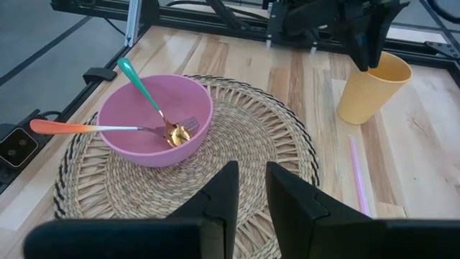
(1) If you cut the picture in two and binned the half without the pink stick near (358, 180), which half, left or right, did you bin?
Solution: left
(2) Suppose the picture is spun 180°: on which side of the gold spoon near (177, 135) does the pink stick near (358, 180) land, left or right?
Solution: left
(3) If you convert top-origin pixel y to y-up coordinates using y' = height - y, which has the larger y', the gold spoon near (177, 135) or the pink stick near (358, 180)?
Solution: the gold spoon
